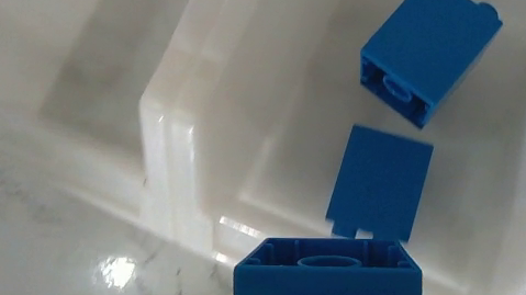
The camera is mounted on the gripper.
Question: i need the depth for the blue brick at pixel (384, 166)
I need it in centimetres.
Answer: Approx. 16.2 cm.

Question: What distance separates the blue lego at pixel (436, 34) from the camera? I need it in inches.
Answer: Approx. 5.7 in.

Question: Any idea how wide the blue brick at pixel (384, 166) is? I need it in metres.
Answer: Approx. 0.031 m.

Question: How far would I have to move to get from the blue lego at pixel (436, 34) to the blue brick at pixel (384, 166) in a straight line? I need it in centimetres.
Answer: Approx. 5.0 cm.

